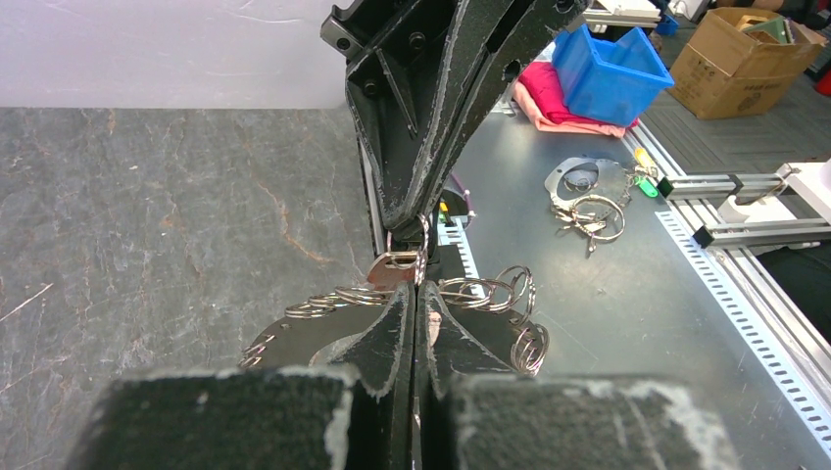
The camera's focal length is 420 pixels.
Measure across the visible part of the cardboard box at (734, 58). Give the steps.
Physical size ~ 66.7 cm
Opposite edges: (695, 33), (784, 92)
Size in pixels = sqrt((784 - 695)**2 + (92 - 33)**2) = 107 px
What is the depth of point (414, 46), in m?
0.181
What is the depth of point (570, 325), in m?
0.533
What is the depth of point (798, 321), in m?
0.591
